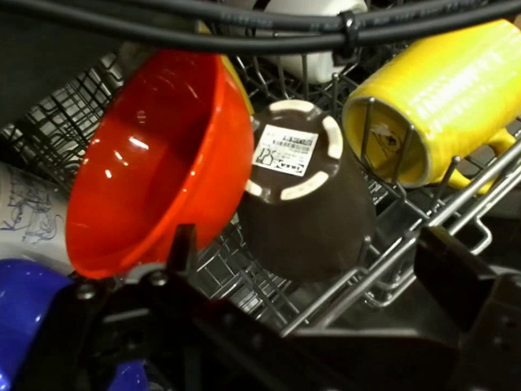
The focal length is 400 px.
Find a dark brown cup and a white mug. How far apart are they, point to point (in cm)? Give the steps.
Dark brown cup: pixel (314, 234), depth ≈ 22.3 cm
White mug: pixel (24, 214), depth ≈ 27.6 cm
Gap in the image plane ≈ 19.0 cm
Depth gap = 27.6 − 22.3 = 5.3 cm
Straight-line distance = √(gap in the image plane² + depth gap²) = √(19.0² + 5.3²) = 19.7 cm
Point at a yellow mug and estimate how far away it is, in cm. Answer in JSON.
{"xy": [461, 92], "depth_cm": 25.0}
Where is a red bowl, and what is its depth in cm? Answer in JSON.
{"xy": [157, 158], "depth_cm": 26.6}
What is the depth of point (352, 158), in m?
0.221
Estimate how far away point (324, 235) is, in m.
0.226
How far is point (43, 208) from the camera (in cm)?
28.8
